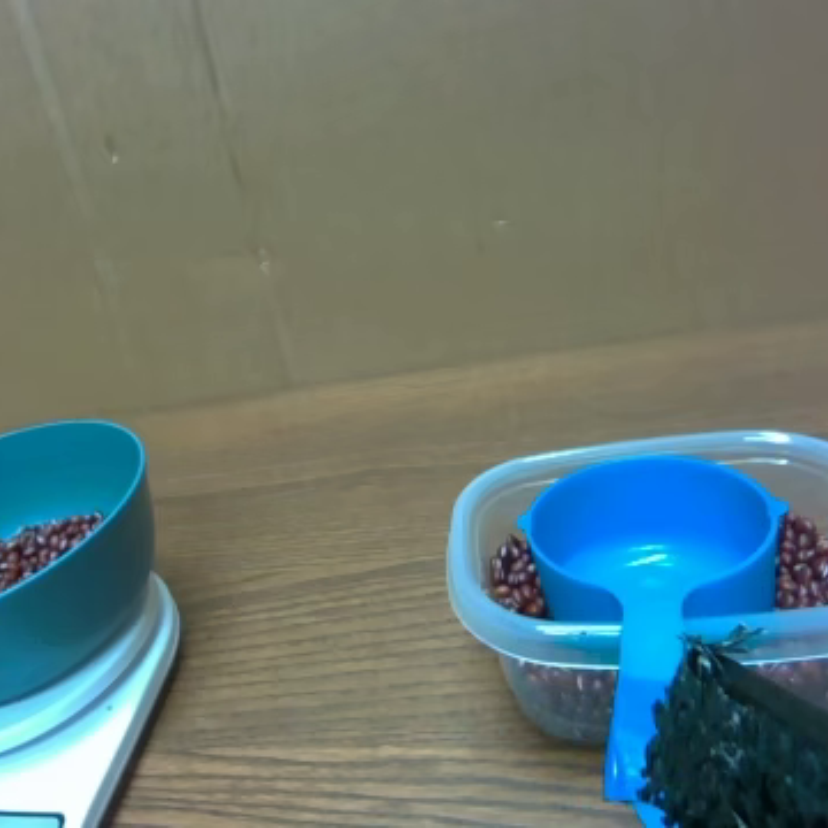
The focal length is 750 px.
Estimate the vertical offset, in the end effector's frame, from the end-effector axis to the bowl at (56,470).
135 mm down.
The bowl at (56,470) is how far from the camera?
421 mm.
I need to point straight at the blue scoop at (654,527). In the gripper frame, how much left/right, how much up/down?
135 mm to the right / 93 mm down.
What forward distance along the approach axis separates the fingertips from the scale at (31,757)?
148 mm.
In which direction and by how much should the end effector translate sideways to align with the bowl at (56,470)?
145 mm to the left.
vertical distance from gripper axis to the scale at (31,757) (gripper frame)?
189 mm down.
